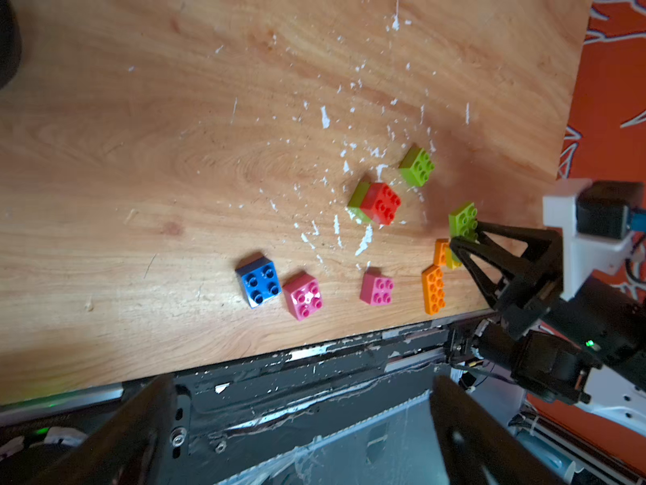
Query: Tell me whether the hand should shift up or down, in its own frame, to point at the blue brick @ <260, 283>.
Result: Down.
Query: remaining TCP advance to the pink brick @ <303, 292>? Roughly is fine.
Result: 15 cm.
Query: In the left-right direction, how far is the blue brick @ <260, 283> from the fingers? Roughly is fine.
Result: Left 4 cm.
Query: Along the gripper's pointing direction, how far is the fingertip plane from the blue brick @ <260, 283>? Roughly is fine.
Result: 14 cm.
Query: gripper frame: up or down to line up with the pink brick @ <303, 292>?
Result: Down.
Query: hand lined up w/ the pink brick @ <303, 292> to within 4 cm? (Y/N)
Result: N.
